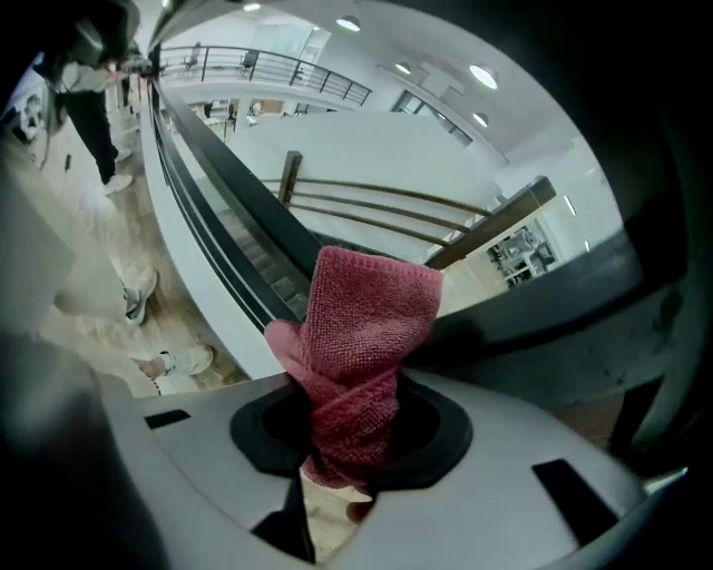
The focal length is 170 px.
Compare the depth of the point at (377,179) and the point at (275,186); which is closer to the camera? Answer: The point at (377,179)
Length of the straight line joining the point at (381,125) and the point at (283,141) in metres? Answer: 1.53 m
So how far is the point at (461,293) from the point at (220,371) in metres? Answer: 2.52 m
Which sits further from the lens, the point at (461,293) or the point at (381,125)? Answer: The point at (461,293)
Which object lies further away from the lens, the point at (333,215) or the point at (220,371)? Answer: The point at (333,215)
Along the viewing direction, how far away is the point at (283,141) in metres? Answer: 1.92 m
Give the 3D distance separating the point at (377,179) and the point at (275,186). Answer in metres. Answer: 1.88 m
